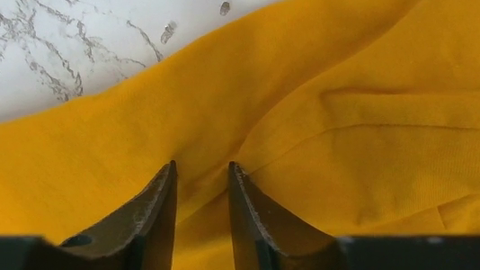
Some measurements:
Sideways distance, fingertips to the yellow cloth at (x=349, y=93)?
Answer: Right by 5.9 cm.
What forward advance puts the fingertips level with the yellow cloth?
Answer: 1.8 cm.
